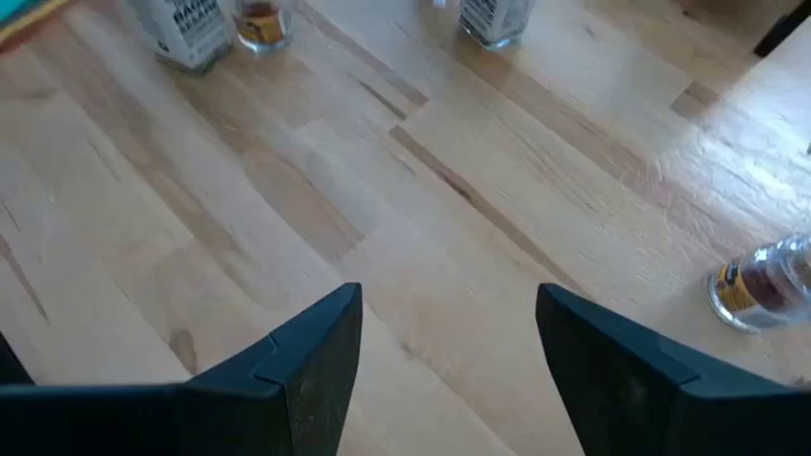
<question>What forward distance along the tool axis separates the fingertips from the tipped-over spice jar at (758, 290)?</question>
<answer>That'd be 9.3 centimetres.</answer>
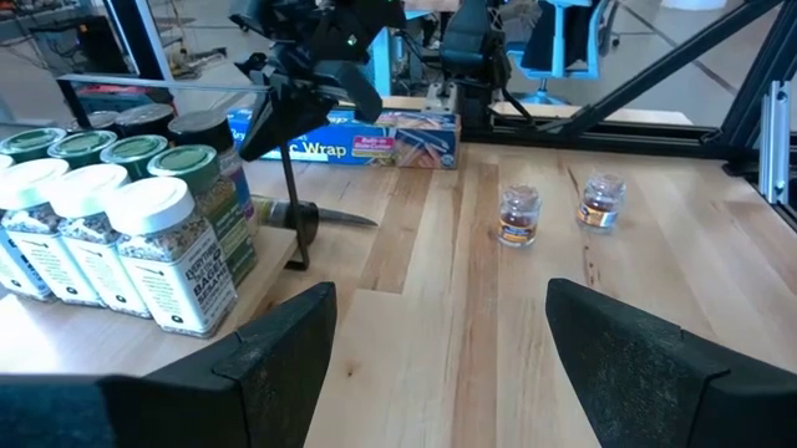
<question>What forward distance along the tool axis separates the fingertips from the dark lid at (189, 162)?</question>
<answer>That'd be 17.5 centimetres.</answer>
